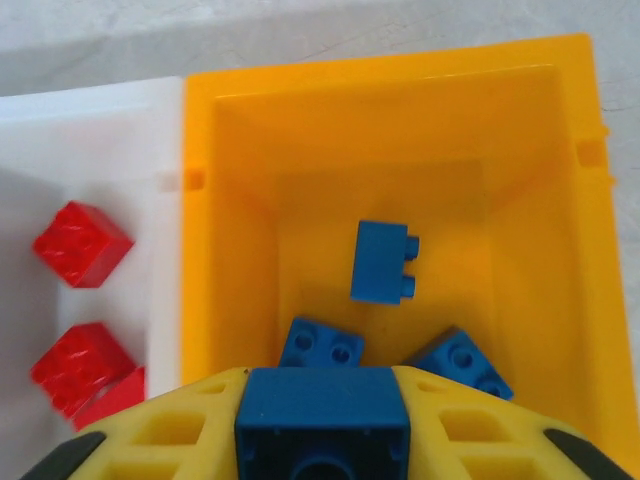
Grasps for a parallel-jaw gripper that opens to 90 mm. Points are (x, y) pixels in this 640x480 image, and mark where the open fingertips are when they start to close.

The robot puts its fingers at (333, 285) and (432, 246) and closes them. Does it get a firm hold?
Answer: Yes

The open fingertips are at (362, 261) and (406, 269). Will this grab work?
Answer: No

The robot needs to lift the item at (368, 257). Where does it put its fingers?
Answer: [[331, 261], [439, 269]]

